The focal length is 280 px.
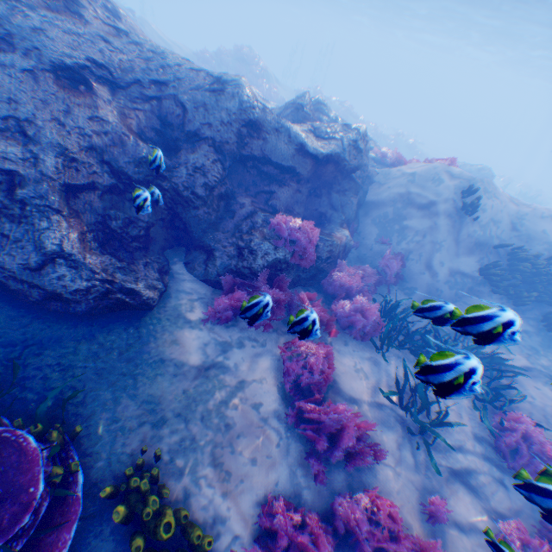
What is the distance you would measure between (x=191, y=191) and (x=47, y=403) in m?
4.49

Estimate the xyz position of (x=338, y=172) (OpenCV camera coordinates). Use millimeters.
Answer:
(1935, -3189, 8539)

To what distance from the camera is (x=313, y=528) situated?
3.75m

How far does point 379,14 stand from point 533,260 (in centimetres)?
4770

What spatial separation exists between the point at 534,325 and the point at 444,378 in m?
9.77

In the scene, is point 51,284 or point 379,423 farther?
point 379,423

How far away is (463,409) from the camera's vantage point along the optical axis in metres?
6.34

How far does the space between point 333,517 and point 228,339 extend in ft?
10.2

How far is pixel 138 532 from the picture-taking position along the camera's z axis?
10.2ft

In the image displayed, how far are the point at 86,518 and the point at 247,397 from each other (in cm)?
237

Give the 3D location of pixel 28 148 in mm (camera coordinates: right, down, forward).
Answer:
(-3959, -2038, 4422)

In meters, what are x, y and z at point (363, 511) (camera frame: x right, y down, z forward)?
(1.25, 3.36, 3.93)

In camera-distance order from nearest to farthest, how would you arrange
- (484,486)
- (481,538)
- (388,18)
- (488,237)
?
(481,538) → (484,486) → (488,237) → (388,18)

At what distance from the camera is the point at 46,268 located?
164 inches

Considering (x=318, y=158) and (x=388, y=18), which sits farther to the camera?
(x=388, y=18)

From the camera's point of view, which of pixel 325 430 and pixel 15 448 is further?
pixel 325 430

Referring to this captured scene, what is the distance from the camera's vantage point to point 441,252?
9.76 meters

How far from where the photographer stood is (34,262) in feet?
13.5

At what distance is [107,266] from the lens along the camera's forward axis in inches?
191

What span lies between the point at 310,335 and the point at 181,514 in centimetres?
261

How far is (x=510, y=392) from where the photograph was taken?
704 cm

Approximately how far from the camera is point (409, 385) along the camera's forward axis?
6.39 meters

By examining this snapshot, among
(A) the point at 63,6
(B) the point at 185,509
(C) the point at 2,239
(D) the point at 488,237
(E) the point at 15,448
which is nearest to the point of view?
(E) the point at 15,448
